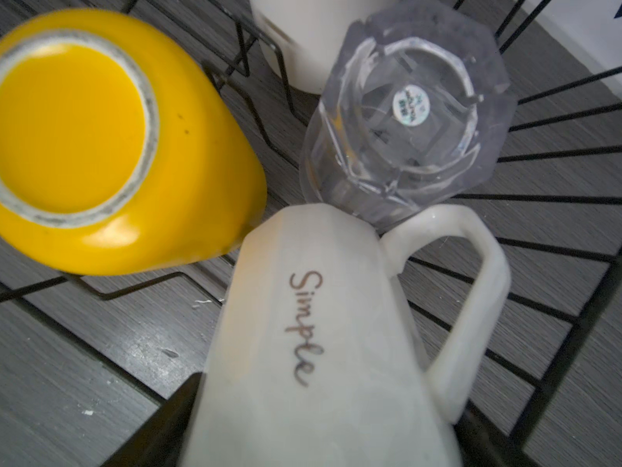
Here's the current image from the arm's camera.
**Question:** What's the camera depth reading for the yellow mug at (81,137), in cm?
**Answer:** Approx. 6.8 centimeters

**Question:** side-to-side offset of the yellow mug at (81,137) from fingertips
Answer in cm.
**Answer:** Left 6.3 centimeters

**Question:** What is the fingertip distance to the cream faceted mug at (315,344), in cm?
**Answer:** Approx. 4.1 centimeters

